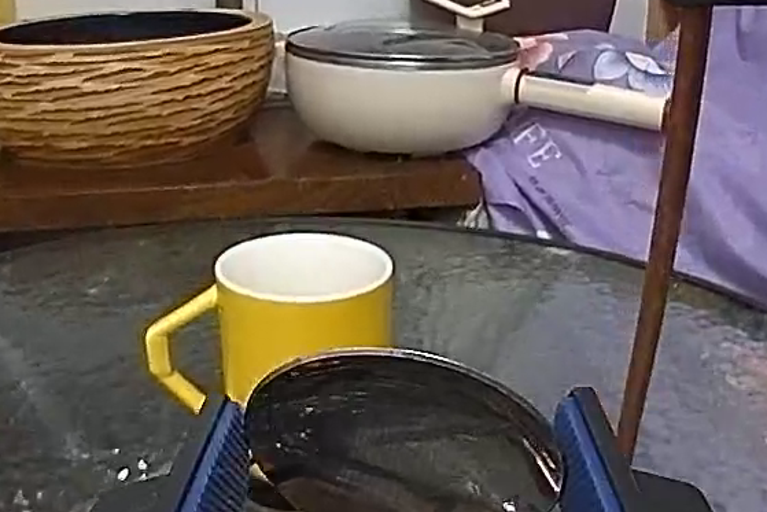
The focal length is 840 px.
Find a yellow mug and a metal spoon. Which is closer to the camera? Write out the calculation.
Yellow mug: at (305, 312), depth ≈ 36.9 cm
Metal spoon: at (408, 463), depth ≈ 14.6 cm
Depths: 14.6 < 36.9
Closer to the camera: metal spoon
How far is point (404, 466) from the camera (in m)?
0.146
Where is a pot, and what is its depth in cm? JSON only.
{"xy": [408, 92], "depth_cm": 91.1}
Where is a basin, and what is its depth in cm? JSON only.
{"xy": [120, 78], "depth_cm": 83.6}
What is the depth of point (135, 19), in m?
1.145
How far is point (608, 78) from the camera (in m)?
0.962
